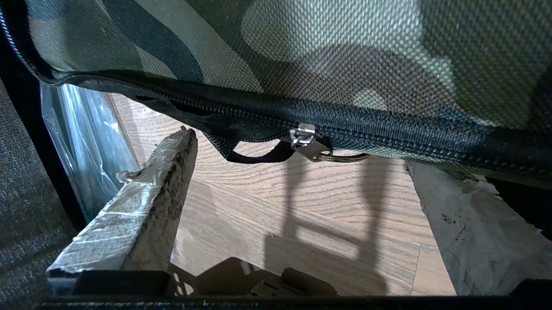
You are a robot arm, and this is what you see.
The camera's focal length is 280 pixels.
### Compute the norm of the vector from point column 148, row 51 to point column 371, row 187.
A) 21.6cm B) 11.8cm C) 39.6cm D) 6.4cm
A)

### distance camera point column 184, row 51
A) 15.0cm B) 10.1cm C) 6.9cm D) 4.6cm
B)

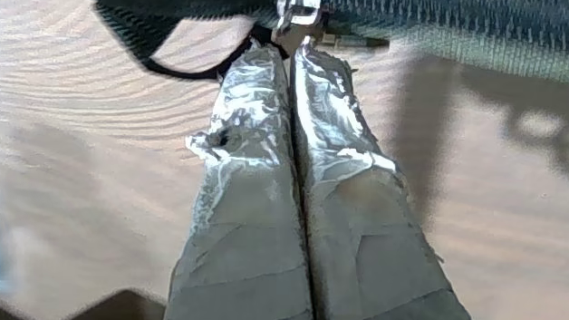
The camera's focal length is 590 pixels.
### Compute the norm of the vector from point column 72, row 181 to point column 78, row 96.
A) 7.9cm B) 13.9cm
A)

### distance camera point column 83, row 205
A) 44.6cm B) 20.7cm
A)

